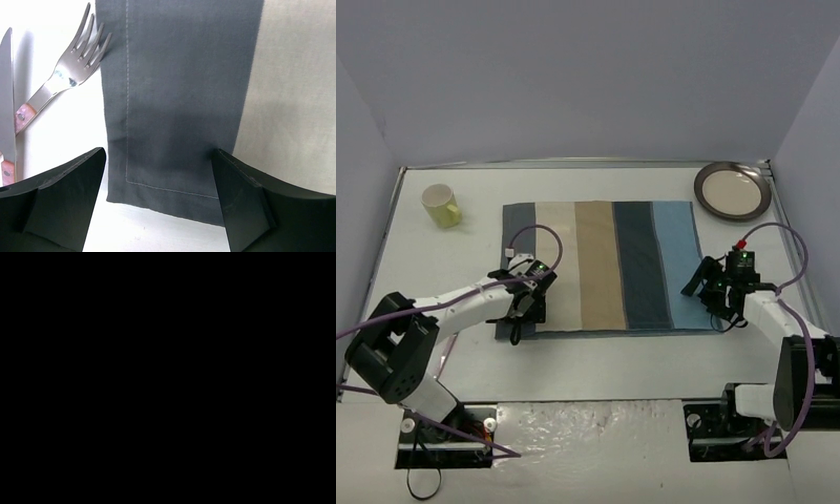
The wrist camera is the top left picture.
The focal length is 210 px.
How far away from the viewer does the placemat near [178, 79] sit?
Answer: about 134 mm
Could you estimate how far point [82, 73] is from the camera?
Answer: about 149 mm
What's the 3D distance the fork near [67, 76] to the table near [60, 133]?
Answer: about 52 mm
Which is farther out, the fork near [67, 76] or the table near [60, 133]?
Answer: the table
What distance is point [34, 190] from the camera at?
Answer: about 72 mm
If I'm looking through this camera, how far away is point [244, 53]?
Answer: about 120 mm
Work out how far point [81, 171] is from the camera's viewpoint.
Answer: about 110 mm
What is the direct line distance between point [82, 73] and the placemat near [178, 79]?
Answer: about 71 mm
